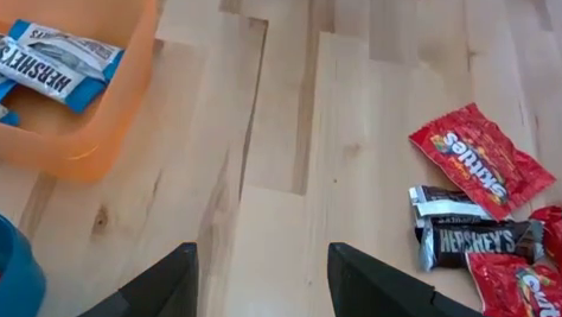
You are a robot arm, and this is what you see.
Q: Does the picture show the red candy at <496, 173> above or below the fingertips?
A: above
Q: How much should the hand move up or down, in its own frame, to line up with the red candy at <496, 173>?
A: down: 26 mm
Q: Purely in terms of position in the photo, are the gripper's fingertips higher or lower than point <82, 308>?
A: higher
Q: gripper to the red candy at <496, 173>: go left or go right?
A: right
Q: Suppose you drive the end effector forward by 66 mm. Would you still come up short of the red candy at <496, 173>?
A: yes
